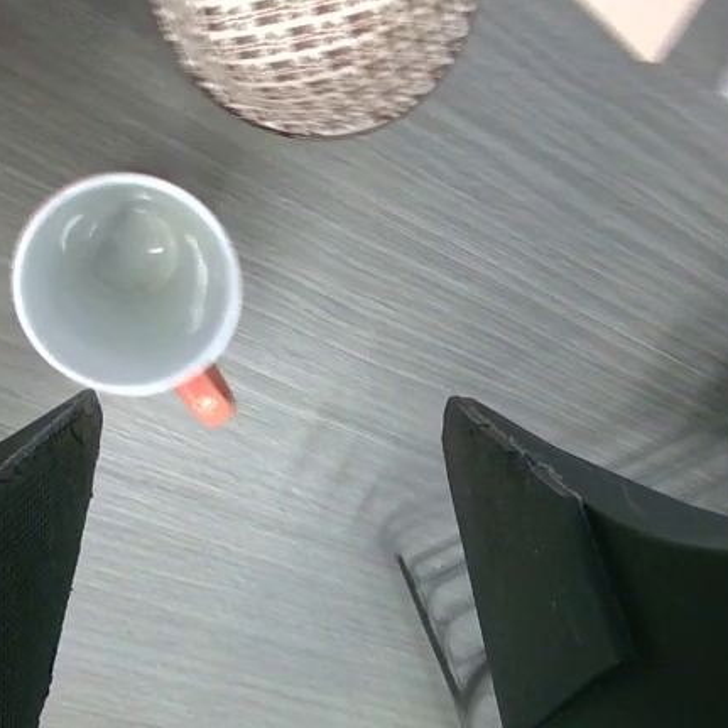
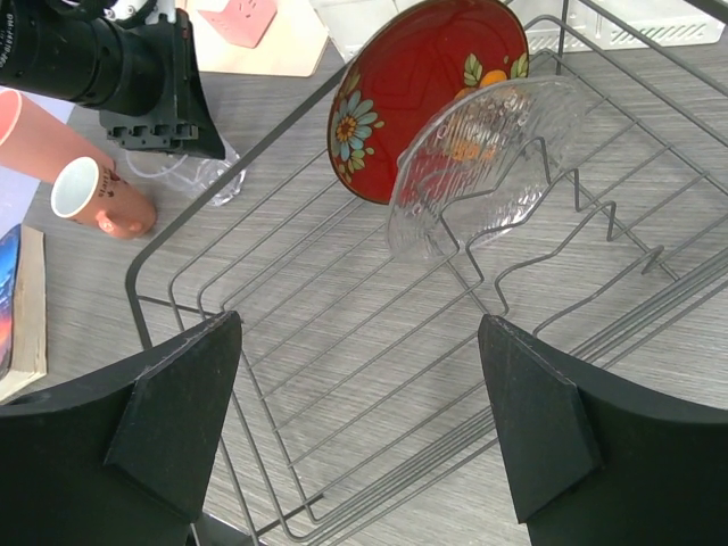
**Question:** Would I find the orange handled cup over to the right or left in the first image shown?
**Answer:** left

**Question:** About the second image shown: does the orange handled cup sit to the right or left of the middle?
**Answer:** left

